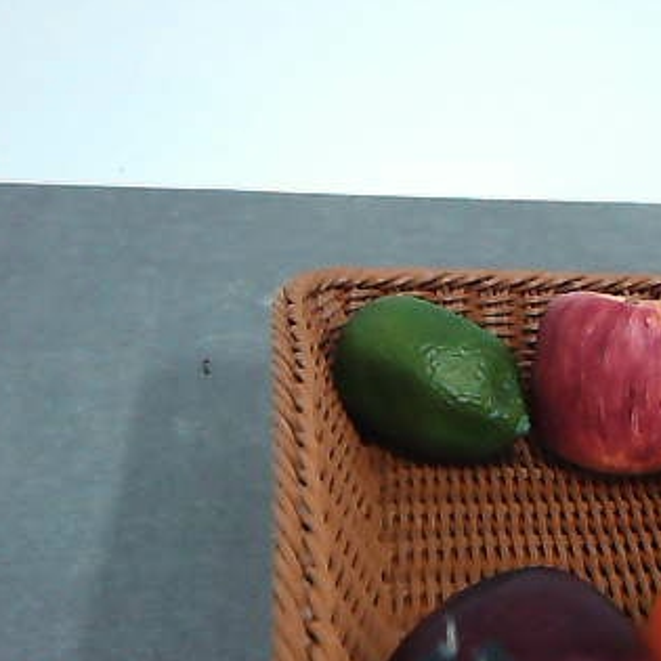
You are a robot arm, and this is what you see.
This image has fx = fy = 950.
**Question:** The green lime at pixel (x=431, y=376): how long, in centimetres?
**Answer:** 8.3 centimetres

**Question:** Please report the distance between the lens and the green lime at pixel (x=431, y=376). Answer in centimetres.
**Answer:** 35.2 centimetres

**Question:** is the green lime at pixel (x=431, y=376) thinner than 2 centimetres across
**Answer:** no

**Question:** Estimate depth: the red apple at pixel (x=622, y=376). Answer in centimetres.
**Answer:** 34.3 centimetres

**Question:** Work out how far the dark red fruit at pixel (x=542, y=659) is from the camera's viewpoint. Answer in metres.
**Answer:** 0.207 metres

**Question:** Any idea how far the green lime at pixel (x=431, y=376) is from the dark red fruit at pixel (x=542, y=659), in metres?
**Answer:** 0.165 metres

